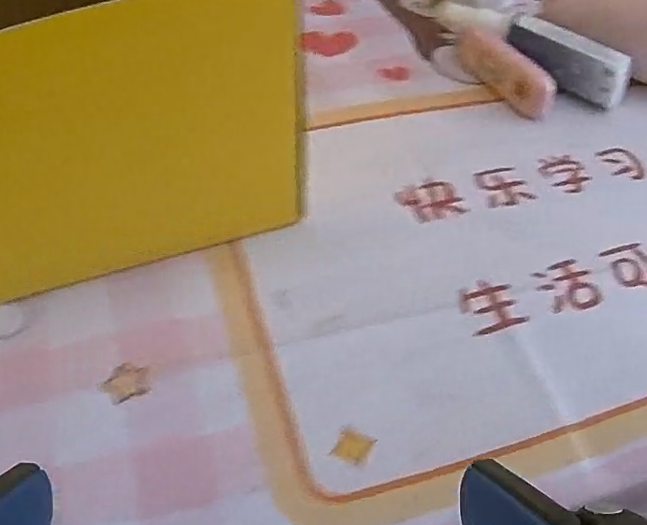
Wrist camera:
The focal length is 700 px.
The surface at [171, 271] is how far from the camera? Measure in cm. Approximately 28.0 cm.
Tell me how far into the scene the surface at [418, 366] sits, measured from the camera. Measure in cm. Approximately 25.2 cm.
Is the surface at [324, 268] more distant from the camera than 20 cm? Yes.
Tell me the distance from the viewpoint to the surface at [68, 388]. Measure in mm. Approximately 241 mm.
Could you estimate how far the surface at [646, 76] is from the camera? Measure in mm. Approximately 374 mm.
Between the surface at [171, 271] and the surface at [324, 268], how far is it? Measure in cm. Approximately 6.2 cm.
